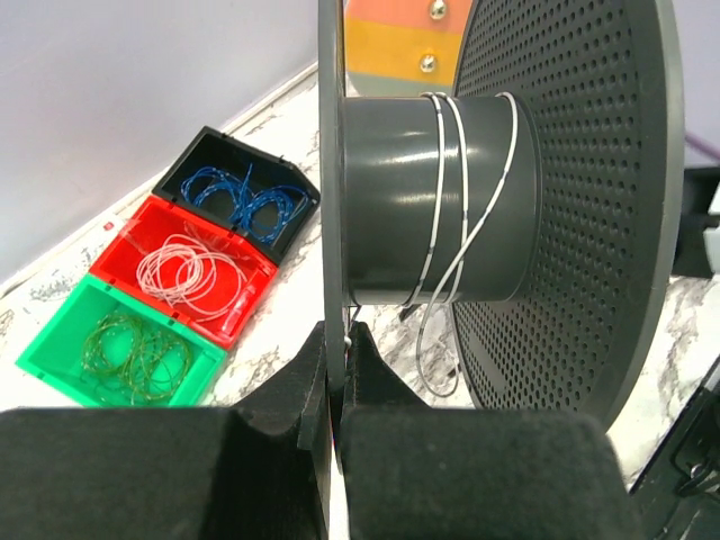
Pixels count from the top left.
<question>Which sits closer to the camera, the dark grey perforated plastic spool near 593,64 or the red plastic bin near 159,219, in this frame? Return JSON.</question>
<answer>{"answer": "dark grey perforated plastic spool"}</answer>
<question>How long is the red plastic bin near 159,219, as best you can tell in centimetres? Return JSON.</question>
<answer>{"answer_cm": 18.3}</answer>
<question>Camera distance of the green plastic bin near 53,353 in centimetres? Return JSON.</question>
<answer>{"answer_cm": 49.8}</answer>
